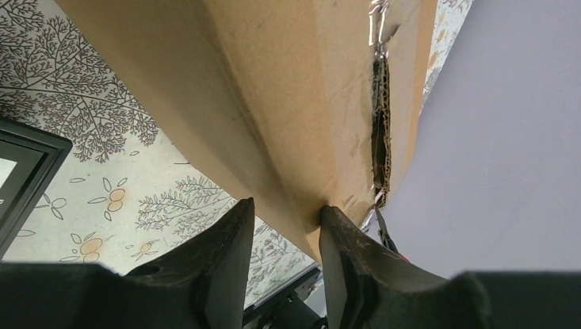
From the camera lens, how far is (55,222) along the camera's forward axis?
184 millimetres

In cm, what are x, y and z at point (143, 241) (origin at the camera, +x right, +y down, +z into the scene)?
(-10.5, 5.5, 24.3)

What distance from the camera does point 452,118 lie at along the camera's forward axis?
0.63m

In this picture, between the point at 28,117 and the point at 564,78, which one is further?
the point at 564,78

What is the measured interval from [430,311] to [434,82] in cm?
64.3

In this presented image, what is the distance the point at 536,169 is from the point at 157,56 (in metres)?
0.65

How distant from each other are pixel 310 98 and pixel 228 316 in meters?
0.06

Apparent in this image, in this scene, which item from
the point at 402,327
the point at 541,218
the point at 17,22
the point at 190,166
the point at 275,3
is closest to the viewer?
the point at 402,327

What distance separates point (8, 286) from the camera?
0.108ft

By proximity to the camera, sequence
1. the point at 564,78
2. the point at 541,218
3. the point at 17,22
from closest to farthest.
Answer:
1. the point at 17,22
2. the point at 564,78
3. the point at 541,218

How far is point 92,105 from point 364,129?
0.438 feet

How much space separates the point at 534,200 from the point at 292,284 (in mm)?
433

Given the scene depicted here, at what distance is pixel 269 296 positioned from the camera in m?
0.49

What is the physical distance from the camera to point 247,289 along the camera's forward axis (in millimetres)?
424

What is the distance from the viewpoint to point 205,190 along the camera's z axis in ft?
0.88

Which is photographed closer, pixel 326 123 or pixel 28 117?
pixel 326 123

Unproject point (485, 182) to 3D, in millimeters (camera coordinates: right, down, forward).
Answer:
(354, 33, 611)

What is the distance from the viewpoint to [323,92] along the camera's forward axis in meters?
0.10

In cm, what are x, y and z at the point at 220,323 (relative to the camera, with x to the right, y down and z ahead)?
(-1.6, 3.6, 7.6)

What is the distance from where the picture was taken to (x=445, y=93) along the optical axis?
62.8 cm

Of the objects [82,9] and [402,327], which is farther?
[82,9]

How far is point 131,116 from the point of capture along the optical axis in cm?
18.9

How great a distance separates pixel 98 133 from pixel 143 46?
95 millimetres
